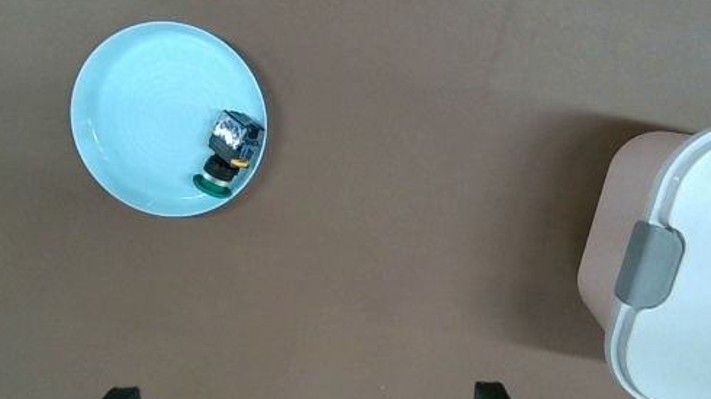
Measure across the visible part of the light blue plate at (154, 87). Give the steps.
Real size ≈ 18.3 cm
Edges: (121, 201), (207, 33)
Size in pixels = √((207 - 121)² + (201 - 33)²) = 189 px
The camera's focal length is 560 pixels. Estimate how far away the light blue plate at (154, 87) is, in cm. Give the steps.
Distance = focal length × real size / size in pixels = 560 × 18.3 / 189 = 54.2 cm
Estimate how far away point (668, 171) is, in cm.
40.9
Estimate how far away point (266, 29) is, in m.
0.529
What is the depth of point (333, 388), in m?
0.615
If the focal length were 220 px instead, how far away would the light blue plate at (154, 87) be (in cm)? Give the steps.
Distance = focal length × real size / size in pixels = 220 × 18.3 / 189 = 21.3 cm
